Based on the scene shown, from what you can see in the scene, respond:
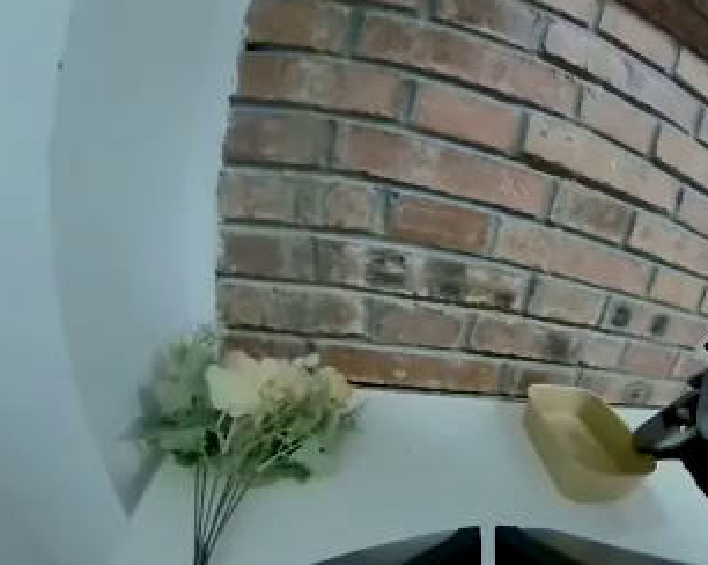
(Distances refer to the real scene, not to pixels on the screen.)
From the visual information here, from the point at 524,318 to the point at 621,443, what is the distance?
0.641ft

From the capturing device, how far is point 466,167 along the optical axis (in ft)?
1.183

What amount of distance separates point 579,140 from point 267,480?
46.8 cm

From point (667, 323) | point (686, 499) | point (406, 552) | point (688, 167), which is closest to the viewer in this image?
point (406, 552)

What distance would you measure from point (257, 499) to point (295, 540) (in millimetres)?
51

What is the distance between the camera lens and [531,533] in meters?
0.073

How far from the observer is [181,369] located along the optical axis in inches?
12.52

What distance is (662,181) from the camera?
0.334 metres

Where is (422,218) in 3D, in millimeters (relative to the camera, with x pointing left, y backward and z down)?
(-70, -378, -69)

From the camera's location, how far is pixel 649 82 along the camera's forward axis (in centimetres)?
31.0

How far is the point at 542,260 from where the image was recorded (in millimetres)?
374

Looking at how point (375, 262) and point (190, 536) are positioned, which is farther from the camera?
point (375, 262)

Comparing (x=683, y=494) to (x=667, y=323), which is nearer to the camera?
(x=683, y=494)

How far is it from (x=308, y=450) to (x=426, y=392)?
0.646 ft

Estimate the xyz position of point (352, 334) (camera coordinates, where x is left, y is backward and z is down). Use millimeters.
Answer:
(3, -414, 60)

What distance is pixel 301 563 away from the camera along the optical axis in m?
0.202

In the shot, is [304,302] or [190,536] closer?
[190,536]

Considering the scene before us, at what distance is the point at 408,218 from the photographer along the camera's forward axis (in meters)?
0.379

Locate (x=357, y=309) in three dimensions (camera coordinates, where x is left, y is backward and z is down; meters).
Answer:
(-0.003, -0.407, 0.030)

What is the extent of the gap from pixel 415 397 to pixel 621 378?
1.044 ft

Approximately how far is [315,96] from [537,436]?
0.432 meters

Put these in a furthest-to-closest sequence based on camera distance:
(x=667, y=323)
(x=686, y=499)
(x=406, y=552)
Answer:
(x=667, y=323), (x=686, y=499), (x=406, y=552)

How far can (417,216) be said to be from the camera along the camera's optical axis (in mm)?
377
